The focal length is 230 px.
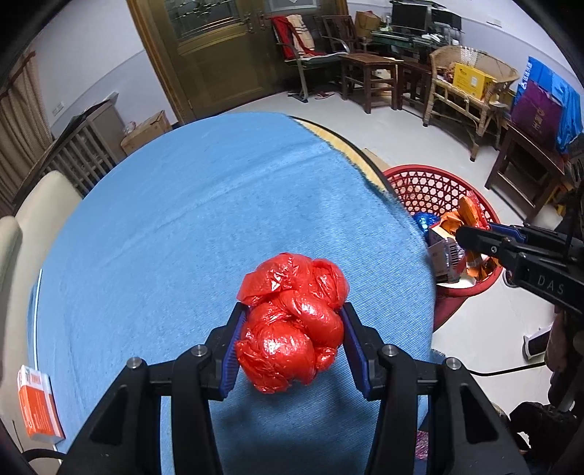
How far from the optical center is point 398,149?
1226mm

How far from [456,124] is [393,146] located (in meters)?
0.913

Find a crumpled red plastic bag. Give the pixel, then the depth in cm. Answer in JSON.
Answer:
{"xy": [292, 322], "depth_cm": 9.7}

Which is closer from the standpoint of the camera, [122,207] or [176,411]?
[176,411]

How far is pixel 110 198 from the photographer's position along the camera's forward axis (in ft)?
1.258

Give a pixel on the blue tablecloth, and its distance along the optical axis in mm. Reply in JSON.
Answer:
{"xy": [183, 227], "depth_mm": 267}

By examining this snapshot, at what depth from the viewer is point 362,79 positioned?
1.410 meters

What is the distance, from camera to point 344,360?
155 millimetres

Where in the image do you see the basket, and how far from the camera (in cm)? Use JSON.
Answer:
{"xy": [427, 183], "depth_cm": 33.5}

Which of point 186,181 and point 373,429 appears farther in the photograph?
point 186,181

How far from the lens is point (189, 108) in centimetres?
187.2

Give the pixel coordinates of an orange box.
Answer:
(37, 409)

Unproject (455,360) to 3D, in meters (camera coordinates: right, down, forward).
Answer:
(0.063, 0.042, 0.061)

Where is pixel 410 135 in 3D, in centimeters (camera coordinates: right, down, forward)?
(86.4, -83.5, 129.9)

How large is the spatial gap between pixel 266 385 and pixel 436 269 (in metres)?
0.206

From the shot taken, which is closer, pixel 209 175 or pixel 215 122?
pixel 209 175

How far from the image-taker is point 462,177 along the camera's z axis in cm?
102.3

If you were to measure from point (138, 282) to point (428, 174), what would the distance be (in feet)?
1.563

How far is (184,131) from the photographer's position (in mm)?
474

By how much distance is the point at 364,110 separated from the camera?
1.540 m
